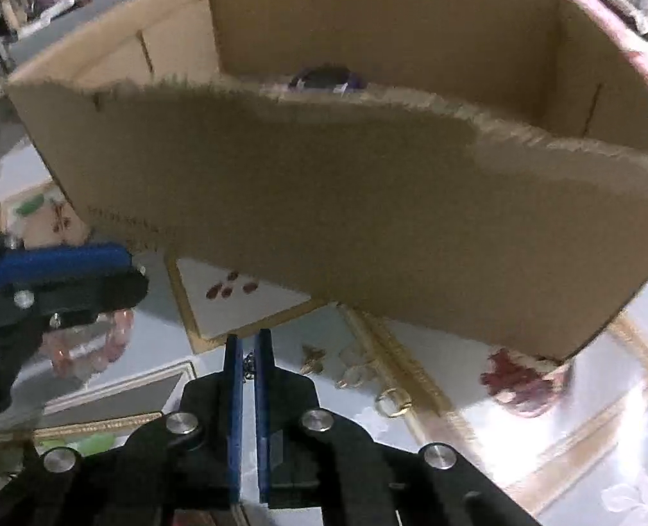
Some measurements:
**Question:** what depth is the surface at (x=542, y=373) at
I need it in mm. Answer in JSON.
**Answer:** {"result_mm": 163}

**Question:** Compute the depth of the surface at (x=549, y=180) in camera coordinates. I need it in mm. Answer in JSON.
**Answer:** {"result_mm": 97}

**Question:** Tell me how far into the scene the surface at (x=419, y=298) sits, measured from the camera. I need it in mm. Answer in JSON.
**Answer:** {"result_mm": 164}

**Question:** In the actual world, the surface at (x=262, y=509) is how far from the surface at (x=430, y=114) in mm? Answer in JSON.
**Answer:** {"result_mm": 148}

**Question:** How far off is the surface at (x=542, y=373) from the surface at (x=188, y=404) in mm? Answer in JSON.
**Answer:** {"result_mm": 159}

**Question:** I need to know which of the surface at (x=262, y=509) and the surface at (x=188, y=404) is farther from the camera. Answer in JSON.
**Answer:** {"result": "surface at (x=262, y=509)"}

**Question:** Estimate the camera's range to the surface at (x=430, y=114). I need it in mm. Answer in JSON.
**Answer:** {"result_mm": 95}

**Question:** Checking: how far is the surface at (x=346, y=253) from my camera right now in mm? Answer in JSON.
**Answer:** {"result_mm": 156}

